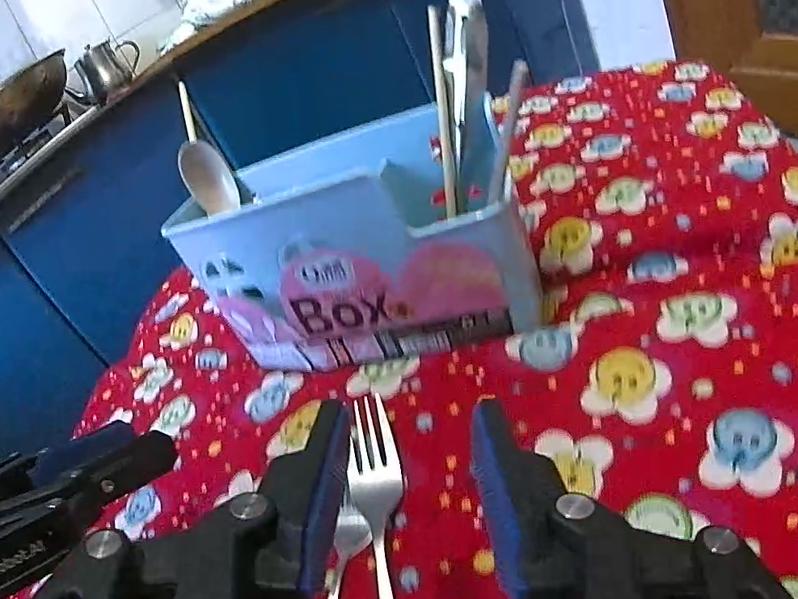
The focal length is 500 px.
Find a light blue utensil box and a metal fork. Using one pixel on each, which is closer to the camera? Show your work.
Light blue utensil box: pixel (345, 264), depth ≈ 23.5 cm
Metal fork: pixel (376, 483), depth ≈ 20.1 cm
Compare the depths: 20.1 < 23.5
Closer: metal fork
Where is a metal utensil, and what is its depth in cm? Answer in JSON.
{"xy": [354, 531], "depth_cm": 19.2}
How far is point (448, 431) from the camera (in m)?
0.21
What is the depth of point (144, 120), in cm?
67.3
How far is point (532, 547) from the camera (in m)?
0.07
